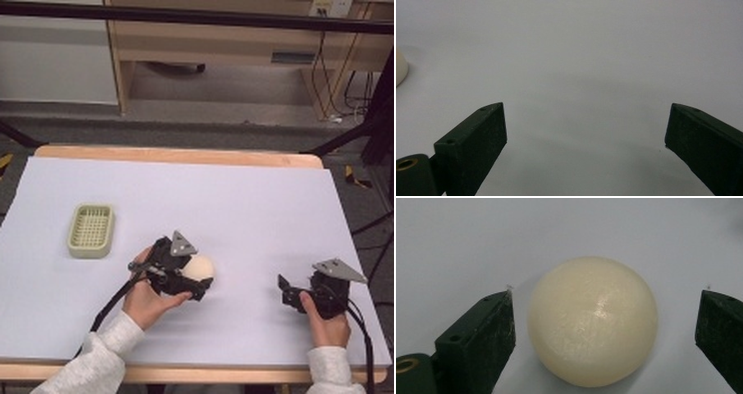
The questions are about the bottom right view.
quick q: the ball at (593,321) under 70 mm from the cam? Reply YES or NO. NO
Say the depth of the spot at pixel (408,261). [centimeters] 17.1 cm
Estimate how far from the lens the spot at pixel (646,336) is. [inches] 4.5 in
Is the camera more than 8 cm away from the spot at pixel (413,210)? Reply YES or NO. YES
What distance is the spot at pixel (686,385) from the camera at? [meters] 0.133 m
